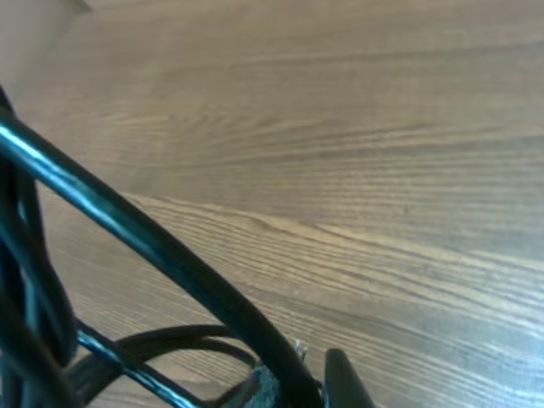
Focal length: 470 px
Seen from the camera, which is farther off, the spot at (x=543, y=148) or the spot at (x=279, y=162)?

The spot at (x=279, y=162)

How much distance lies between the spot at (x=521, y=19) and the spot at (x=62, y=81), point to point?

Roughly 0.773 meters

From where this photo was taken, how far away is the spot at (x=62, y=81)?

Roughly 0.891 meters

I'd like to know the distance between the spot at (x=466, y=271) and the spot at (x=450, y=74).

Roughly 0.207 meters

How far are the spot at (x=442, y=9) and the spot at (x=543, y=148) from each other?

Roughly 0.218 meters

